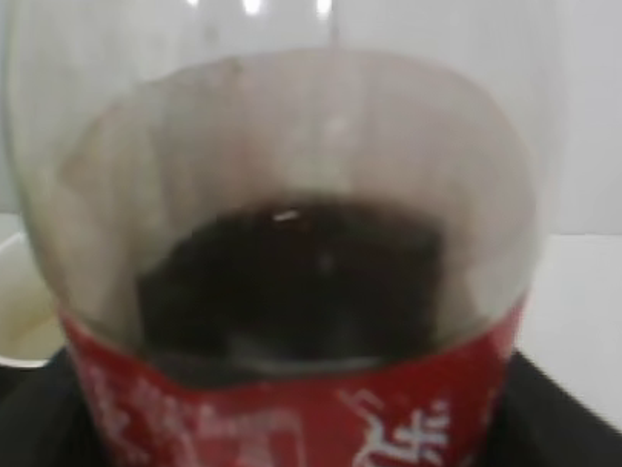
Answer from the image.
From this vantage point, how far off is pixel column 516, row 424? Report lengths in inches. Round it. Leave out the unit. 3
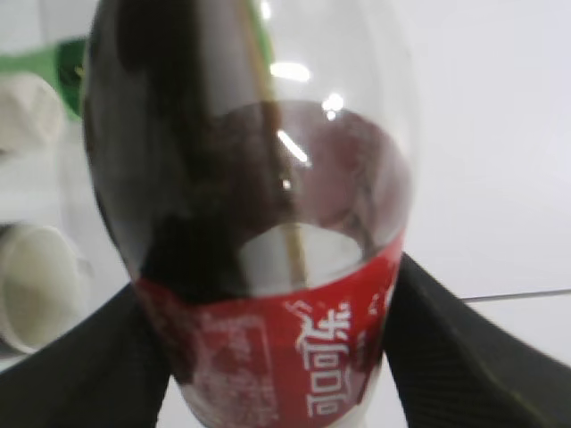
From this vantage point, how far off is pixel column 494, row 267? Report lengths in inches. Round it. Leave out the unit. 21
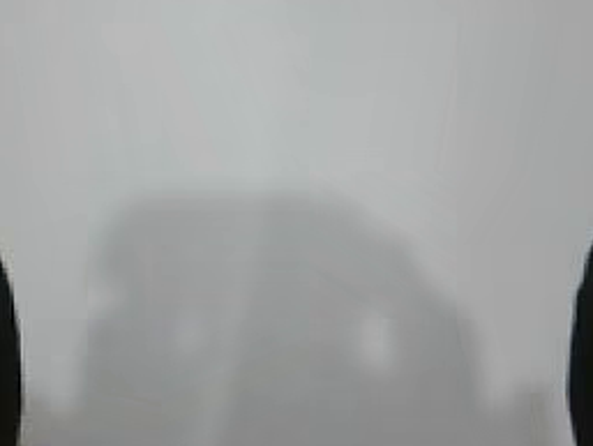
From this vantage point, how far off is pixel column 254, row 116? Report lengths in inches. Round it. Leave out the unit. 15
